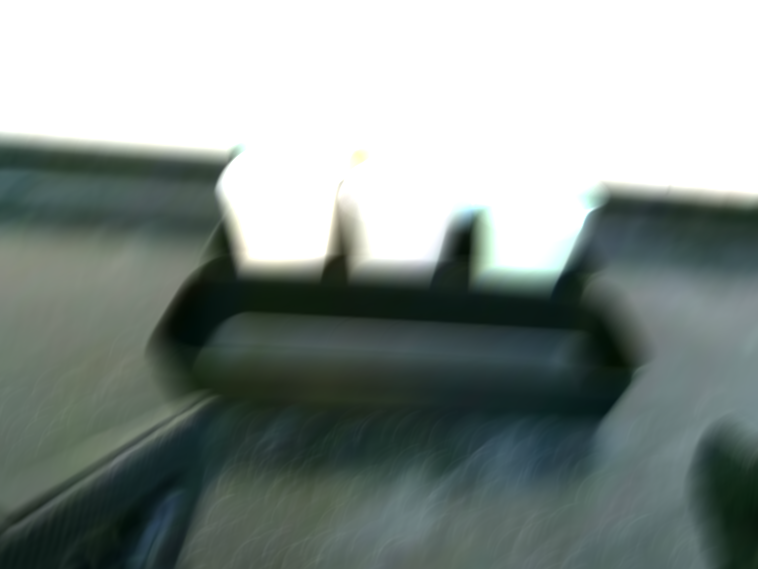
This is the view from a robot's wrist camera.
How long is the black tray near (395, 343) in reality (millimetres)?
270
